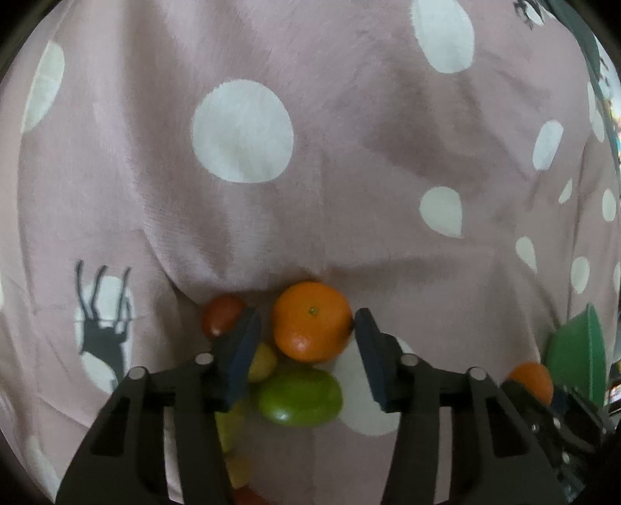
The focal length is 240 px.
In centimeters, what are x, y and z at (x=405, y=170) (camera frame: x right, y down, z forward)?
(8.2, -7.3, 18.7)

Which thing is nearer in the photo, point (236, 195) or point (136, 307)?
point (136, 307)

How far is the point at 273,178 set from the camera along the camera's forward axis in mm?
134

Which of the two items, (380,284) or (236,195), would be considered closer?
(236,195)

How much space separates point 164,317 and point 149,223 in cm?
4.5

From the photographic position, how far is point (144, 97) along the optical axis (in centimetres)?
7.9

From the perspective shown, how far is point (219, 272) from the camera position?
114mm

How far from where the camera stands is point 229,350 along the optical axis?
0.08m

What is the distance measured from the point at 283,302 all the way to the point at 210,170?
0.08 m

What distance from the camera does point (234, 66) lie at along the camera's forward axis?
0.344 ft

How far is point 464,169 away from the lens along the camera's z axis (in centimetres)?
18.3

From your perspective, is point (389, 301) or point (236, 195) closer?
point (236, 195)

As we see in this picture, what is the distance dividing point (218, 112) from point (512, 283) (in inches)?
10.73

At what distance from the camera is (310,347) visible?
0.349ft

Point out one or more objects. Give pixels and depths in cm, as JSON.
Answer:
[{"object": "pink cloth", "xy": [311, 154], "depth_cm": 15.0}, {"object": "orange", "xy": [311, 321], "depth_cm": 10.9}, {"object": "red tomato", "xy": [221, 315], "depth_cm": 11.6}, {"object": "green fruit", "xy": [298, 397], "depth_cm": 9.8}]

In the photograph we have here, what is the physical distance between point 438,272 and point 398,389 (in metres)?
0.12

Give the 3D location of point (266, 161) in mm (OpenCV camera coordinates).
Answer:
(-27, -55, 133)

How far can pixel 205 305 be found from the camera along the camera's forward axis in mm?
119
